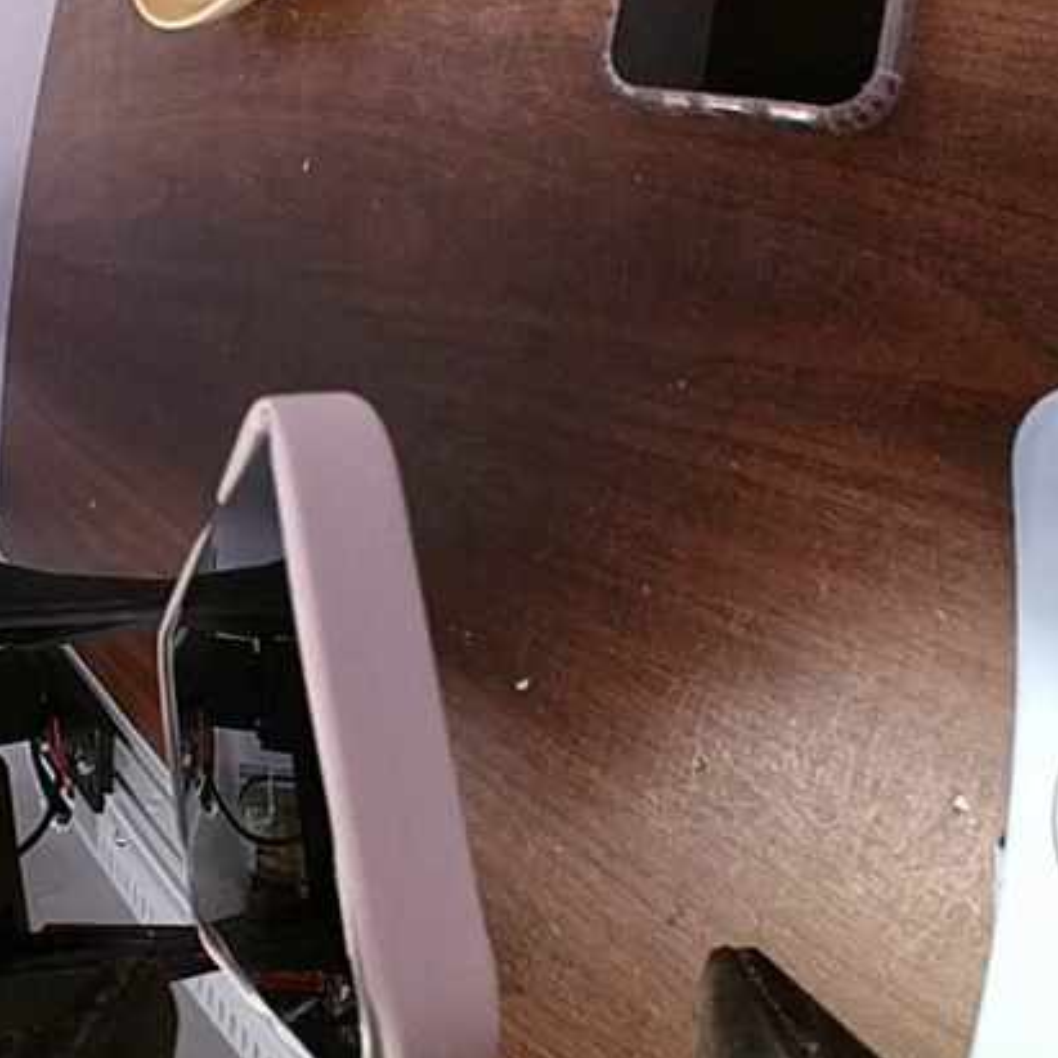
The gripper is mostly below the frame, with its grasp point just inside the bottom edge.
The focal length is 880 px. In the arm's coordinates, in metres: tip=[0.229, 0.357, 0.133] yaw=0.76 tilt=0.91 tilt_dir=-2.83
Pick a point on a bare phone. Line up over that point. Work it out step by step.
Bare phone: at (778, 27)
Spot straight below the gripper: (430, 1009)
Offset right in the image ~ -0.003 m
Offset up in the image ~ 0.158 m
Image right, in the arm's axes = (cos(yaw), sin(yaw)) = (cos(0.76), sin(0.76)) = (0.725, 0.689)
Image up, in the arm's axes = (-sin(yaw), cos(yaw)) = (-0.689, 0.725)
Move = offset right * image right + offset up * image up = -0.003 * (0.725, 0.689) + 0.158 * (-0.689, 0.725) = (-0.111, 0.112) m
Goal = tip + move = (0.229, 0.357) + (-0.111, 0.112) = (0.118, 0.469) m
Distance to move = sqrt((-0.111)**2 + 0.112**2) = 0.158 m
Lined up before moving (within 0.02 m)? 0.158 >= 0.02, so no
